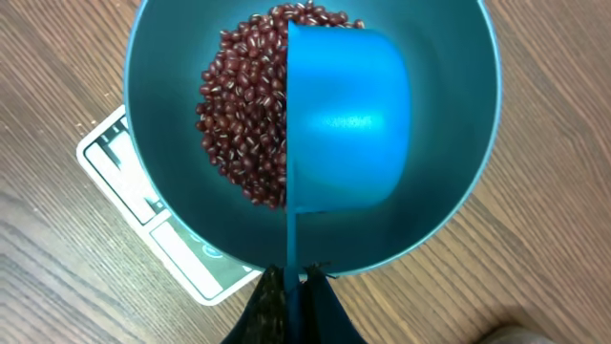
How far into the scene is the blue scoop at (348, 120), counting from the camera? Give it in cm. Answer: Approximately 12 centimeters.
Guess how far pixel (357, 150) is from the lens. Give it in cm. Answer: Approximately 12 centimeters.
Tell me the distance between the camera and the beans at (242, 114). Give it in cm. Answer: Approximately 18 centimeters.
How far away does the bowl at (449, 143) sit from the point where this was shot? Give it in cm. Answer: Approximately 16 centimeters.
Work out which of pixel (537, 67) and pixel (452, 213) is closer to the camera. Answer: Pixel (452, 213).
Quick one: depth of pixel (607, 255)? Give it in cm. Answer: Approximately 26 centimeters.
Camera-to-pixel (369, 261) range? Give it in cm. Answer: Approximately 15 centimeters.
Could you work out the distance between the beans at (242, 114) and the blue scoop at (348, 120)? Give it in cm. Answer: Approximately 8 centimeters.
